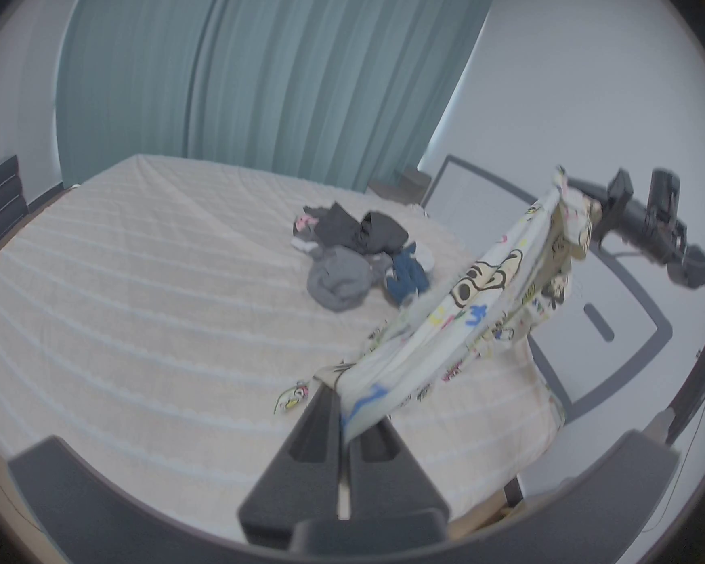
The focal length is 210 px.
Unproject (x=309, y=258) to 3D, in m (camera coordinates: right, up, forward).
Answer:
(-0.123, 0.068, 0.583)

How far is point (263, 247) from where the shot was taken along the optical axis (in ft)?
1.781

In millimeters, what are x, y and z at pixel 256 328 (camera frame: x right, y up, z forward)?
(-183, -90, 371)

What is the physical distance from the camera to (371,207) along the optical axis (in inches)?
41.44

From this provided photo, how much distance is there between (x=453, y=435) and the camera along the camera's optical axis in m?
0.331

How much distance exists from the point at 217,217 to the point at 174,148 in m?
1.129

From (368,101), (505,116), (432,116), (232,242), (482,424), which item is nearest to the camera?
(482,424)

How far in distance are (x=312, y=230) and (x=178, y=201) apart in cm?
52.1

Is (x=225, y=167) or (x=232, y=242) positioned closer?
(x=232, y=242)

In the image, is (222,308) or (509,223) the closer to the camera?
(222,308)

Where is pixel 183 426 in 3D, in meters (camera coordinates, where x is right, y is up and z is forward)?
(-0.235, -0.209, 0.207)

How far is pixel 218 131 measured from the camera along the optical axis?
100.7 cm

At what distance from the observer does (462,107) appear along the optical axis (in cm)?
107.8

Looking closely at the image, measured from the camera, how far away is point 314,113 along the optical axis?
109.1cm

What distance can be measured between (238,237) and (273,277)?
7.43 inches

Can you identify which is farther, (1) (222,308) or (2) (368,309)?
(2) (368,309)

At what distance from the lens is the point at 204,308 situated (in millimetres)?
355

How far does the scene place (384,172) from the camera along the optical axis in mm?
1585

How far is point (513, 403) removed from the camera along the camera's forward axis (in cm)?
41.9

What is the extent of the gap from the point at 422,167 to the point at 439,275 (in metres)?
1.268

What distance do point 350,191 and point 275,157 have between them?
1.955 feet

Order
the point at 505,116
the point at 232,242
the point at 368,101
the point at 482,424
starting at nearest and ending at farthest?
the point at 482,424, the point at 232,242, the point at 505,116, the point at 368,101

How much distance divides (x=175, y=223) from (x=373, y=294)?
62.5 centimetres
